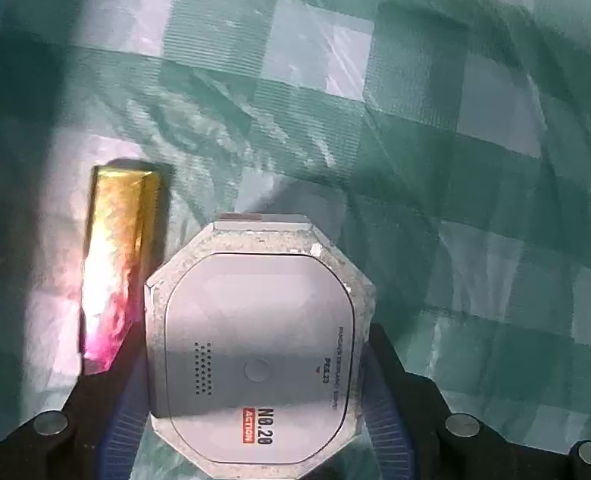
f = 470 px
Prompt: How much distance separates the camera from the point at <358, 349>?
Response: I'd estimate 11.0 cm.

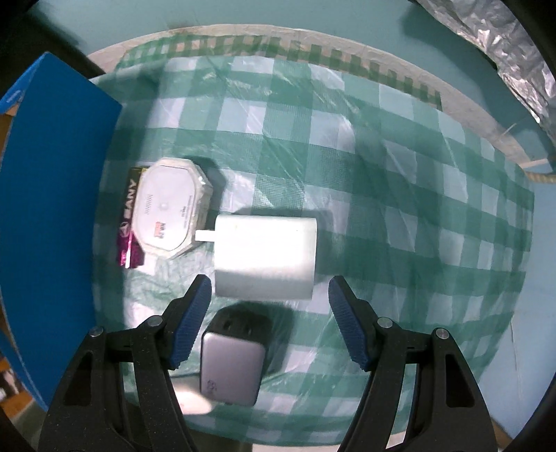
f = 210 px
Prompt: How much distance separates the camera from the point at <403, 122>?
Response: I'd estimate 14.1 cm.

